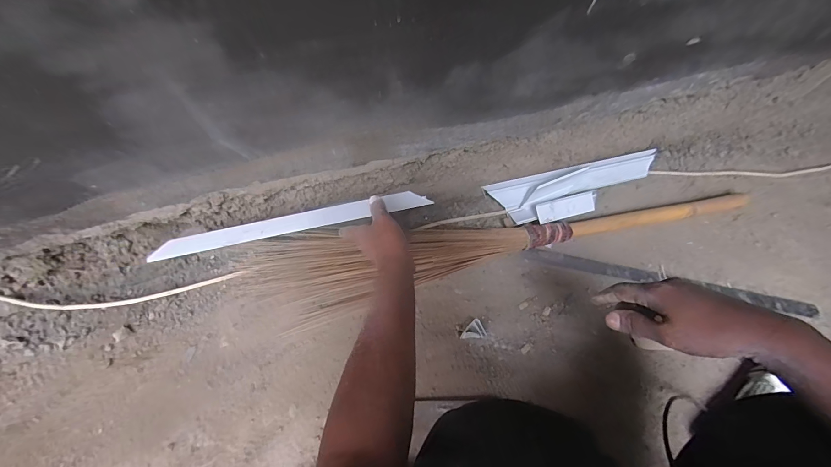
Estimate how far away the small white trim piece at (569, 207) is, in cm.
75.0
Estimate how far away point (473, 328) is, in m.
0.668
